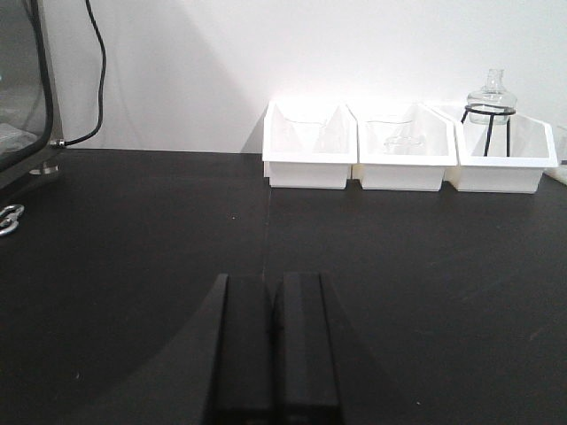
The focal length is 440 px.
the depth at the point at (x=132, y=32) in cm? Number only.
85.5
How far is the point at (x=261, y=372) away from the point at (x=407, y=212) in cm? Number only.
60.5
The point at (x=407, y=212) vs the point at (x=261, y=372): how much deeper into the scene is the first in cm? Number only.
57.1
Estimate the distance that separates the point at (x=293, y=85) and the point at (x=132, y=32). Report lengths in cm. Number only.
32.9
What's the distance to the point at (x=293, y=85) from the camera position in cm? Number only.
88.4
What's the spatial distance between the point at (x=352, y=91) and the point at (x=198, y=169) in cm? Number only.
34.5
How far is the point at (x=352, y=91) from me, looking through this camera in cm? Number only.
88.6
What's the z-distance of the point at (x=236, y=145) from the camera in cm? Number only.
93.7
